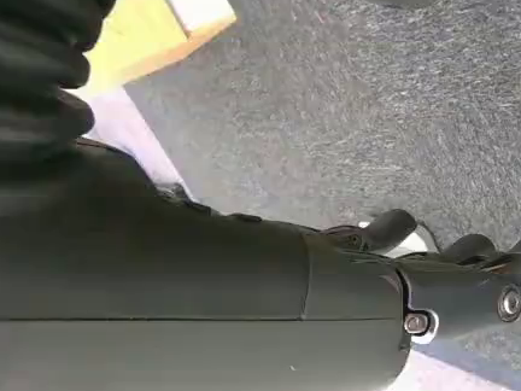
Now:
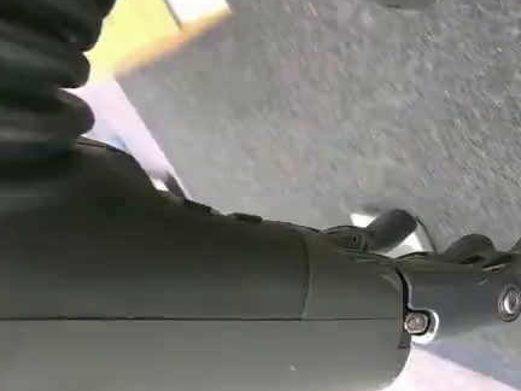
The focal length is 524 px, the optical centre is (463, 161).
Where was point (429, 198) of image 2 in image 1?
[435, 203]
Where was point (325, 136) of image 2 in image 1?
[331, 143]
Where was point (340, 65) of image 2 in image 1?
[346, 72]
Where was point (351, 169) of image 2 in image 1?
[358, 176]
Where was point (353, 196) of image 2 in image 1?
[360, 202]
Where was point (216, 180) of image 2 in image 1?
[224, 188]
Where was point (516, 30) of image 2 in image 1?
out of view
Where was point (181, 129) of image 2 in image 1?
[189, 138]
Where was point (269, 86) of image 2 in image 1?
[276, 94]
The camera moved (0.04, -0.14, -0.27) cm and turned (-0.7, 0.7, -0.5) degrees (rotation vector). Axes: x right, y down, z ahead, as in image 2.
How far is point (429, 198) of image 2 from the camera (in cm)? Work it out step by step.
Same point in image 1: (435, 203)
Lens distortion: small
With the camera's turn undone = (435, 203) rotated by (0.7, -0.7, 0.5) degrees = (428, 196)
Parallax in y = 196 - 198 = -2 px, too small to triangulate
Estimated depth ≈ 123.9 cm
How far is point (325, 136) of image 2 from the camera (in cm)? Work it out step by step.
Same point in image 1: (331, 143)
Lens distortion: small
With the camera's turn undone = (331, 143) rotated by (0.7, -0.7, 0.5) degrees = (324, 135)
Parallax in x = 324 - 325 = -1 px, too small to triangulate
Estimated depth ≈ 141.1 cm
